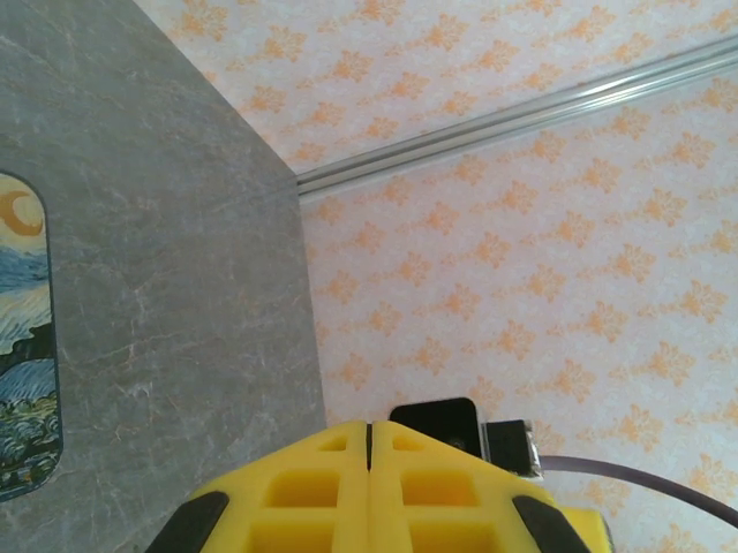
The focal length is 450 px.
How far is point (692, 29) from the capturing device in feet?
2.012

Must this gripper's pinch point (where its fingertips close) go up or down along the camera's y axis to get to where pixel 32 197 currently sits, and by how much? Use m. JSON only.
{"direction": "up", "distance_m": 0.070}

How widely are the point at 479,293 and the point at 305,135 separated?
1.188 feet

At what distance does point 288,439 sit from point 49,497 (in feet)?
0.971

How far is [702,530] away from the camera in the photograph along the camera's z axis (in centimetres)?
53.7

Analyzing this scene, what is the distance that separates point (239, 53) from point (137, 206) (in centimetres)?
26.9

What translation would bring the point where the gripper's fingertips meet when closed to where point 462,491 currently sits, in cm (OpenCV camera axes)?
(1.4, -0.2, -2.4)

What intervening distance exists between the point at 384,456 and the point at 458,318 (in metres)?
0.629

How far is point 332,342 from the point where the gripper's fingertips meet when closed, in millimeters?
646

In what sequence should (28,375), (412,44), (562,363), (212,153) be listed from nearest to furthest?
(28,375) < (212,153) < (412,44) < (562,363)

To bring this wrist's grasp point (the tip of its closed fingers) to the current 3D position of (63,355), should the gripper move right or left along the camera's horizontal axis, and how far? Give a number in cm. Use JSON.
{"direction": "left", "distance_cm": 18.5}

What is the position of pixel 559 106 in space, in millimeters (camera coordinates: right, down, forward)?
(303, -264, 694)

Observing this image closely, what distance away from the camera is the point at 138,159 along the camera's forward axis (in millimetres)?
386

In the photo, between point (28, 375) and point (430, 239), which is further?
point (430, 239)

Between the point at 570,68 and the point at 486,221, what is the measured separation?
247mm

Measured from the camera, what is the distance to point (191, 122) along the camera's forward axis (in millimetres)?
485

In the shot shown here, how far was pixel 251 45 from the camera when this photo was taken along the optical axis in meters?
0.528

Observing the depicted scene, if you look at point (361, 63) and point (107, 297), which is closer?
point (107, 297)

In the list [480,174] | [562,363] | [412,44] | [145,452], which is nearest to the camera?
[145,452]

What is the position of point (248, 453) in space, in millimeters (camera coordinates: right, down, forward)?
(-112, 171, 439)

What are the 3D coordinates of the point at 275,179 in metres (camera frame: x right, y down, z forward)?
(-0.131, -0.146, 0.673)

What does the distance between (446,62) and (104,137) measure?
1.454 feet

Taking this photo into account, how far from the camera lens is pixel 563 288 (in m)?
0.652

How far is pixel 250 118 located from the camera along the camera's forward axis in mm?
634

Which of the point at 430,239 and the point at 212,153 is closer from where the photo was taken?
the point at 212,153

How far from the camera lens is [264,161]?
650mm

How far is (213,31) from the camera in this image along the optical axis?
1.641 ft
